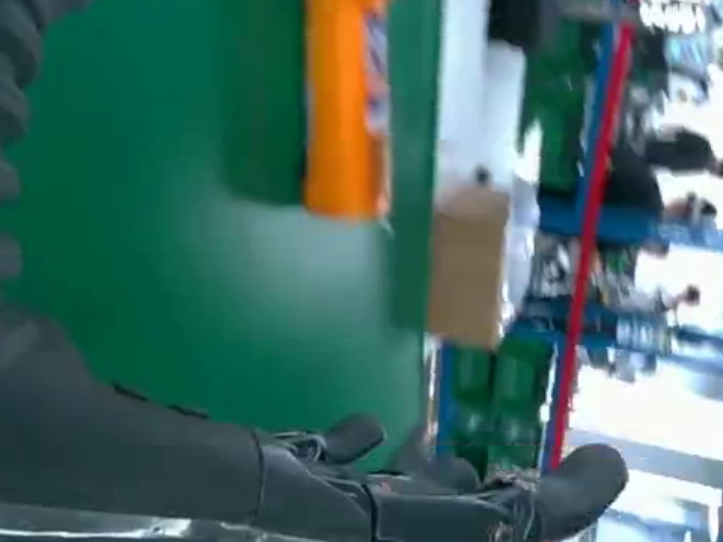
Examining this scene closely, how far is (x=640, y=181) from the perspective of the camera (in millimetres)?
3132

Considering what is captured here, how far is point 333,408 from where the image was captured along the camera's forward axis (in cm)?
79.5

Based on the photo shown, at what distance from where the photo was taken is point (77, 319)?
1.407 ft

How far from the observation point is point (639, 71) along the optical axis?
3.905 m

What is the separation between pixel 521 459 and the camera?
9.904 feet

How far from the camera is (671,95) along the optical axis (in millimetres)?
3930
